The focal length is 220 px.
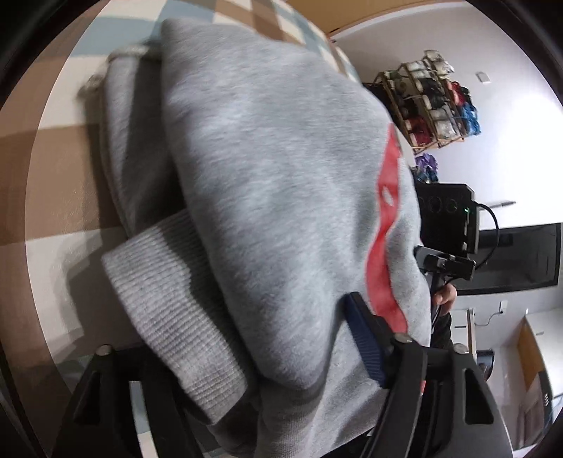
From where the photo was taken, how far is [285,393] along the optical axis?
0.08 metres

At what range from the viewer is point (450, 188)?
232mm

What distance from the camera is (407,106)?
111.3cm

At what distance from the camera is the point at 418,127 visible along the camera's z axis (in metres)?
1.09

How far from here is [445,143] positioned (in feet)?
3.35

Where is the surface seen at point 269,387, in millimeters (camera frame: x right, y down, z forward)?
(-6, 70, 86)

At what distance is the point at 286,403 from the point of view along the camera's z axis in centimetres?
8.4

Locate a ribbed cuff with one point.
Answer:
(169,317)

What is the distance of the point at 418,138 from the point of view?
110.9cm

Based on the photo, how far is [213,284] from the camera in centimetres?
8.3

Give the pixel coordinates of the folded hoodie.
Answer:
[267,183]
